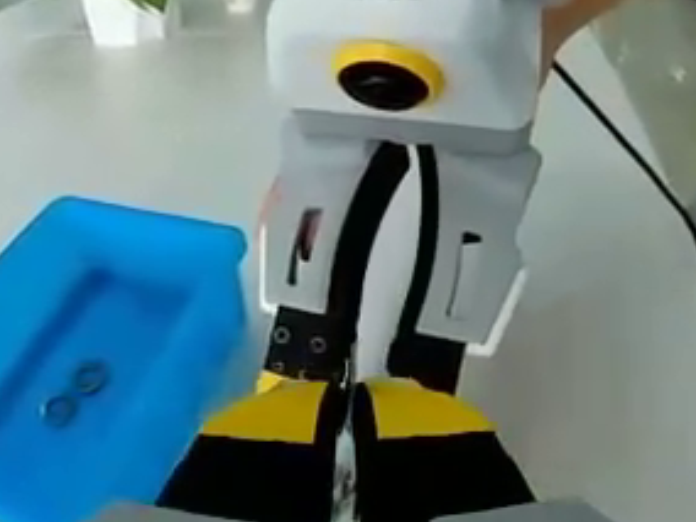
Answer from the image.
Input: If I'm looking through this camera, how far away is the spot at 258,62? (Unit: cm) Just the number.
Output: 53.2
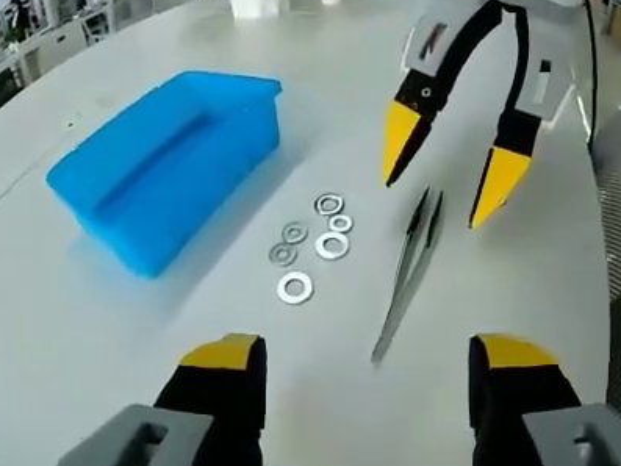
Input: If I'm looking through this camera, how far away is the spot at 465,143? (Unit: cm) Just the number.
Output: 24.4
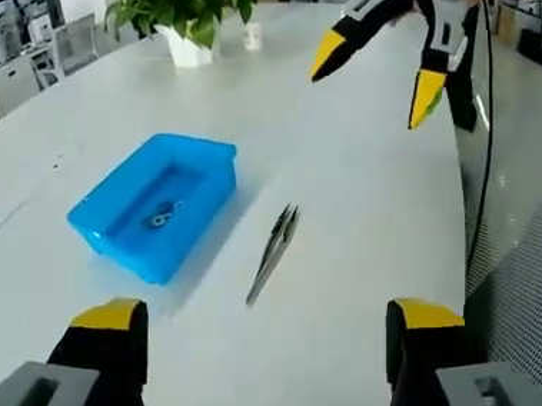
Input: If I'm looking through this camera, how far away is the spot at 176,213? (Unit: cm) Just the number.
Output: 25.6
